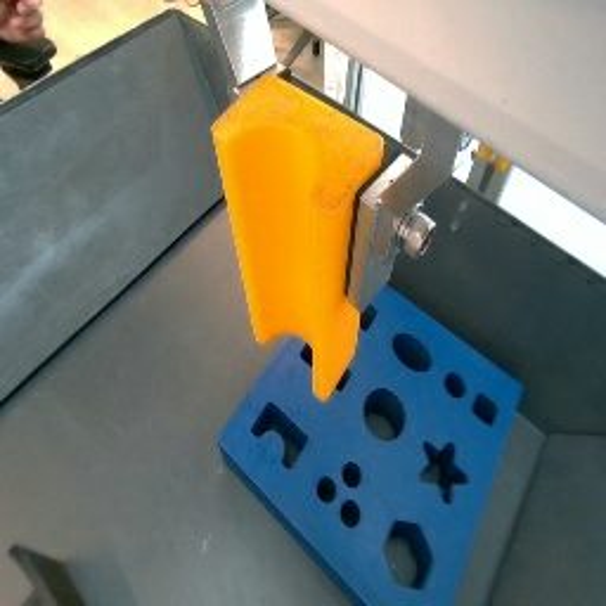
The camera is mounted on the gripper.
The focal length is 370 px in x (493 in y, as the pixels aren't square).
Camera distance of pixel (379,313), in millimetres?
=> Its depth is about 429 millimetres.
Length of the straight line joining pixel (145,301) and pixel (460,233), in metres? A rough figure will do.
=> Roughly 0.40 metres.
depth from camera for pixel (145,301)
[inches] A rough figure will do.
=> The depth is 20 inches.
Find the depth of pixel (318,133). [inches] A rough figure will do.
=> 5 inches from the camera.
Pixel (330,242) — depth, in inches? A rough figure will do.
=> Looks like 5 inches.
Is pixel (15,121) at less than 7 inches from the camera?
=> no
